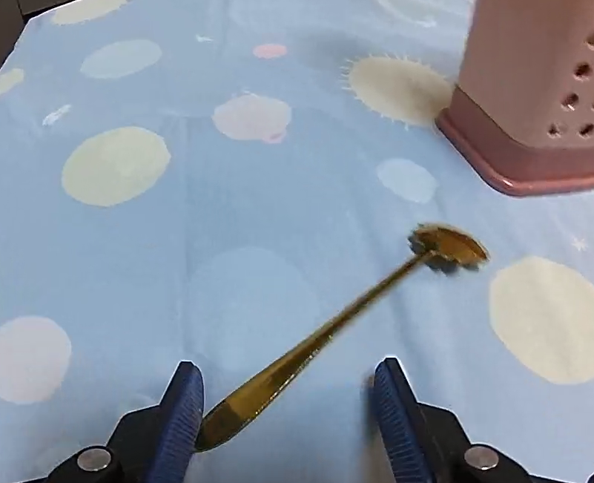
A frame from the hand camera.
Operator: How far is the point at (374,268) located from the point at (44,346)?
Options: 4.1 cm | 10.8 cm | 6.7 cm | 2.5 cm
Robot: 10.8 cm
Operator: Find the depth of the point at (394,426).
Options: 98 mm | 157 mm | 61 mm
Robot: 98 mm
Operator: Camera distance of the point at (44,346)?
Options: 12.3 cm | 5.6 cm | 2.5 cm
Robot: 12.3 cm
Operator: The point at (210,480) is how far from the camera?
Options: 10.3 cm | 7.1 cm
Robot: 10.3 cm
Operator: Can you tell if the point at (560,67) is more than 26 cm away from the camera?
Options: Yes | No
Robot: No
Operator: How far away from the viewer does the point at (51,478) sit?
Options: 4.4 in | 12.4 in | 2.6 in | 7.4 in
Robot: 2.6 in
